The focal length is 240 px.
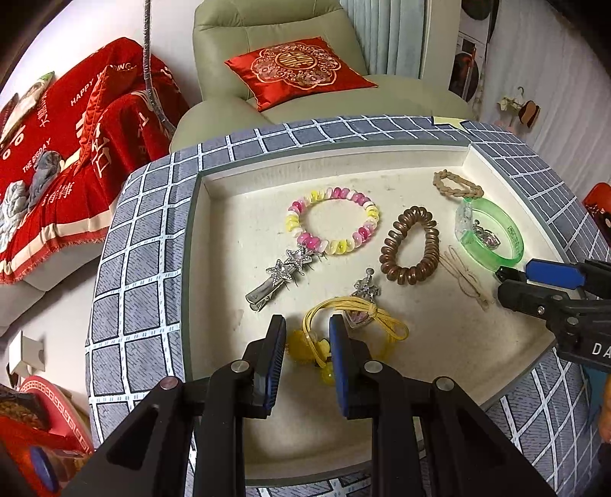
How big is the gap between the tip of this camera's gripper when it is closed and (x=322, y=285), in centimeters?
2.6

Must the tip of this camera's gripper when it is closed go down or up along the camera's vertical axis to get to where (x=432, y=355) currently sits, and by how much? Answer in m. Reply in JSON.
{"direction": "down", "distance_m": 0.020}

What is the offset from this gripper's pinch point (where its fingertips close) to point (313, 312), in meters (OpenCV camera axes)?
(0.003, -0.006, 0.000)

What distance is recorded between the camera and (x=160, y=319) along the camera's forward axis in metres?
0.137

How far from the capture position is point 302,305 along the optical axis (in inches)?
5.42

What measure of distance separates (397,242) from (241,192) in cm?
13.6

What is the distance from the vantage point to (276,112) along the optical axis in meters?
0.555

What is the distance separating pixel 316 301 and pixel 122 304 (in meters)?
0.150

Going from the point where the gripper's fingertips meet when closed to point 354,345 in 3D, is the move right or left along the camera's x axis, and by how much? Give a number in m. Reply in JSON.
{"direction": "right", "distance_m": 0.020}

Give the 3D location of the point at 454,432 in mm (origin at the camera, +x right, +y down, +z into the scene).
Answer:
(41, 48, 43)

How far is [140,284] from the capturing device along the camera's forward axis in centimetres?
15.0

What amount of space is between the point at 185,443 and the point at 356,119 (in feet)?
1.211

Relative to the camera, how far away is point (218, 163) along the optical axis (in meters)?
0.241

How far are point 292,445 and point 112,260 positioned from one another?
20.9 centimetres

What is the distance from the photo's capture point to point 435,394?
0.060 m

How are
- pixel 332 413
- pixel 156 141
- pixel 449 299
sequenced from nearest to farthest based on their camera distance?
1. pixel 332 413
2. pixel 449 299
3. pixel 156 141

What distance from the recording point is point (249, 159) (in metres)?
0.178

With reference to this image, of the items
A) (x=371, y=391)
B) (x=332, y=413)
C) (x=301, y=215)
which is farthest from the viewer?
(x=301, y=215)

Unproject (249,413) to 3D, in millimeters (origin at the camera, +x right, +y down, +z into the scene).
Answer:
(-20, 51, 65)

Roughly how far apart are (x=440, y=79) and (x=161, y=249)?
4.695 feet

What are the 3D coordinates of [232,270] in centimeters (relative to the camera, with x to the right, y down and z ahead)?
(-5.1, 0.6, 15.3)

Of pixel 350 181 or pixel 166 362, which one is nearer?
pixel 166 362

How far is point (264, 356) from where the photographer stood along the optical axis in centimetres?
8.5

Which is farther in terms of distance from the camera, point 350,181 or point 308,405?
point 350,181

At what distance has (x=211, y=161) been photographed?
0.243 meters

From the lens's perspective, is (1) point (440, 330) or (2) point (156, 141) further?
(2) point (156, 141)

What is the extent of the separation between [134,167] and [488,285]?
2.614 ft
